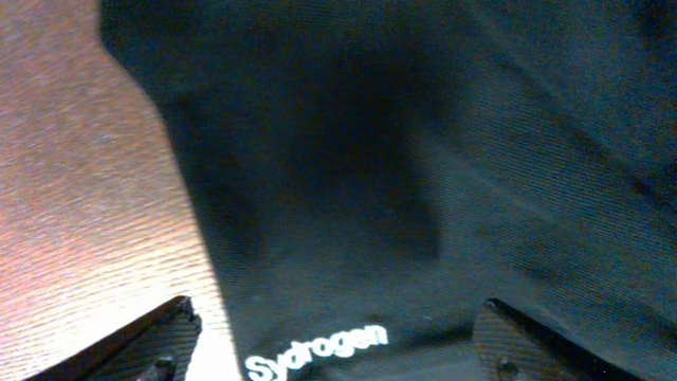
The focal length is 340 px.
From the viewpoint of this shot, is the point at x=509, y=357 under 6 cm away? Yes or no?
No.

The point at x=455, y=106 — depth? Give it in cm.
Around 10.3 cm.

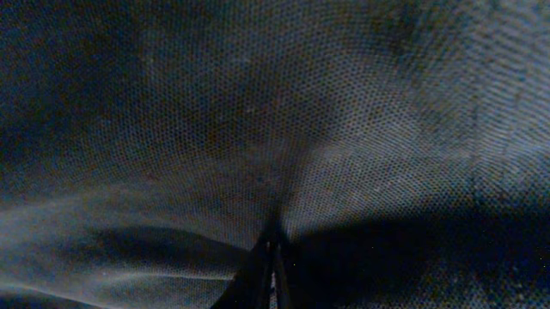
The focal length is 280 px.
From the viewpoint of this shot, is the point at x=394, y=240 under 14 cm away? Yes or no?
Yes.

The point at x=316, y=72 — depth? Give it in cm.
Around 6.5 cm.

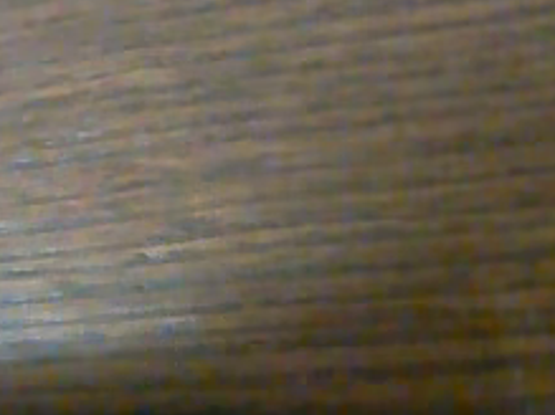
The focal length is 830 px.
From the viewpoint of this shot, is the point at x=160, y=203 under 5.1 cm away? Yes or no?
No.

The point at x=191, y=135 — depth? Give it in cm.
Around 10.1 cm.

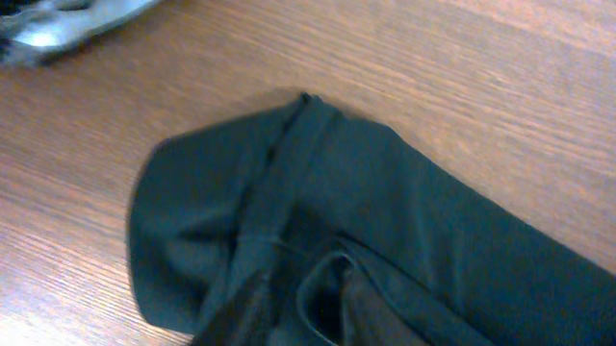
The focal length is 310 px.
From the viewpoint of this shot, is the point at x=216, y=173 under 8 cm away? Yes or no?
No.

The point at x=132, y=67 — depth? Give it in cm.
Around 22.7 cm.

